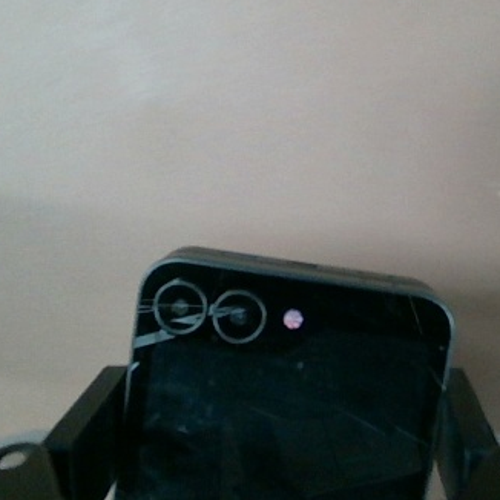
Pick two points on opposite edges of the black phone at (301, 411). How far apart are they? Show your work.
Actual size ≈ 7.2 cm
Edges: (127, 389), (436, 428)
Size in pixels = √((436 − 127)² + (428 − 389)²) = 311 px
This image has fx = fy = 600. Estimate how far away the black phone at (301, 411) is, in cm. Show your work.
Distance = focal length × actual size ÷ size in pixels = 600 × 7.2 ÷ 311 = 13.9 cm
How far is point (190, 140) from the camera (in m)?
0.302
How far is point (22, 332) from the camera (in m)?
0.300
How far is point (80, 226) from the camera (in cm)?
30.0
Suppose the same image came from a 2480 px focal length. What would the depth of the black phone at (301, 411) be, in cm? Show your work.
Distance = focal length × actual size ÷ size in pixels = 2480 × 7.2 ÷ 311 = 57.4 cm
